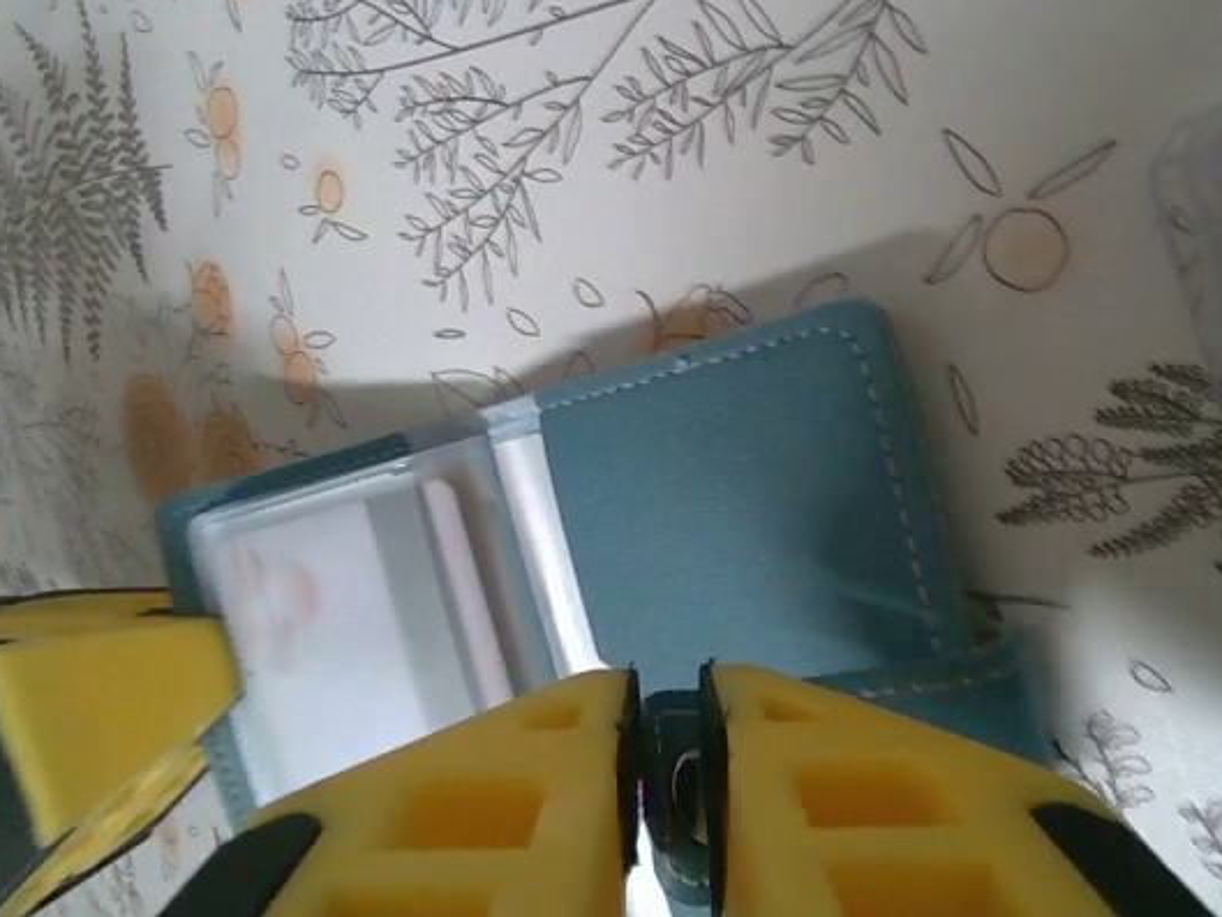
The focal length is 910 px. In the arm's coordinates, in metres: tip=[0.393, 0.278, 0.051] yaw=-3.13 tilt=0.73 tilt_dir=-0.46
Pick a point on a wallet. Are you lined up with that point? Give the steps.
Wallet: pixel (724, 497)
Where the gripper would land if it went straight down: (672, 707)
Offset right in the image ≈ -0.012 m (as if seen from straight overhead; perspective puts the point's pixel right of the landing spot)
Offset up in the image ≈ 0.015 m
Image right, in the arm's axes = (cos(yaw), sin(yaw)) = (cos(-3.13), sin(-3.13)) = (-1.000, -0.012)
Image up, in the arm's axes = (-sin(yaw), cos(yaw)) = (0.012, -1.000)
Move = offset right · image right + offset up · image up = -0.012 · (-1.000, -0.012) + 0.015 · (0.012, -1.000) = (0.012, -0.015) m
Goal = tip + move = (0.393, 0.278) + (0.012, -0.015) = (0.405, 0.263) m
Length of the move = √(0.012² + (-0.015)²) = 0.019 m
Lined up (within 0.02 m)? 0.019 < 0.02, so yes
